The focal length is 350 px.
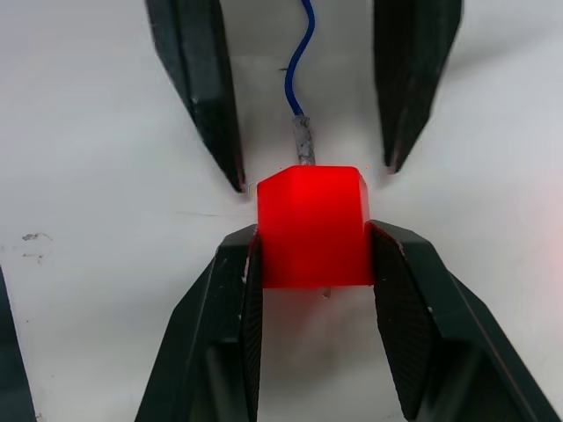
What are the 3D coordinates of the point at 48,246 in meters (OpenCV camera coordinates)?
(-0.070, 0.012, 0.102)

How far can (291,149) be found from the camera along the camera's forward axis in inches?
4.52

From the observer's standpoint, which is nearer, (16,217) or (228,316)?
(228,316)

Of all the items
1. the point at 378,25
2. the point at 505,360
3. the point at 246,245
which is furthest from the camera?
the point at 378,25

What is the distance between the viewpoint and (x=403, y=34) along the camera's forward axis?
8.7cm

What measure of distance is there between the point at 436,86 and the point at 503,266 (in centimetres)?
6.5

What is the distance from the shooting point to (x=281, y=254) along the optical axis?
8.7 centimetres

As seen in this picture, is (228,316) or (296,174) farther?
(296,174)

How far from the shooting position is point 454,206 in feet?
0.375

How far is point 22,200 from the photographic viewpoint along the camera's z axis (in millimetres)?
105

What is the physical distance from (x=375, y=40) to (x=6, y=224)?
125 mm

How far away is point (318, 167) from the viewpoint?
89 mm

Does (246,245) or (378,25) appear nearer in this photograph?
(246,245)

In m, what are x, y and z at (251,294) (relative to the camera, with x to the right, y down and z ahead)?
(-0.006, 0.018, 0.070)

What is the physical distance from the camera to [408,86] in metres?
0.088

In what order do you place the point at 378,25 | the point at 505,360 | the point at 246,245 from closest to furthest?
the point at 505,360 < the point at 246,245 < the point at 378,25

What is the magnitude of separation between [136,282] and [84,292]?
0.049ft

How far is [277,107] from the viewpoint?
4.66 inches

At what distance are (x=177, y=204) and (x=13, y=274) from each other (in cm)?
5.1

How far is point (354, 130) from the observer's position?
11.9 cm

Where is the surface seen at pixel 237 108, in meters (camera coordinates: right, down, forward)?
(-0.015, -0.034, 0.117)

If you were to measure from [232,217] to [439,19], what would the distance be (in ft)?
0.249

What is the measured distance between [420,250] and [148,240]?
77 millimetres
